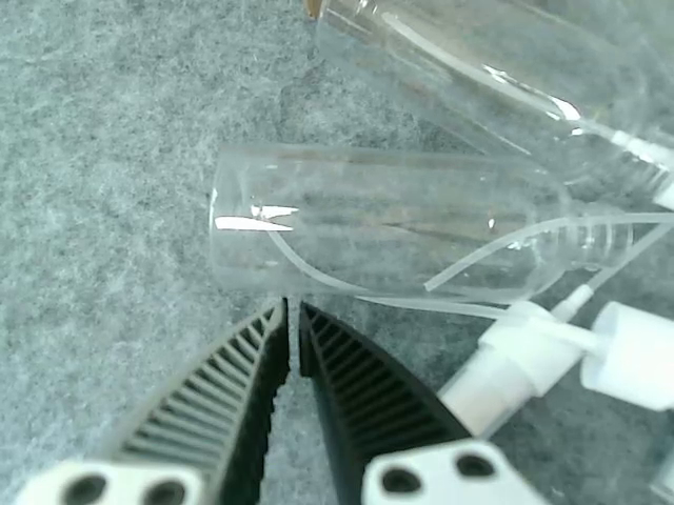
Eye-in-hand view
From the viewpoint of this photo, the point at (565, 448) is 14 centimetres away.
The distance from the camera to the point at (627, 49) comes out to 15 centimetres.
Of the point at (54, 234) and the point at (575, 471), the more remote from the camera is the point at (54, 234).
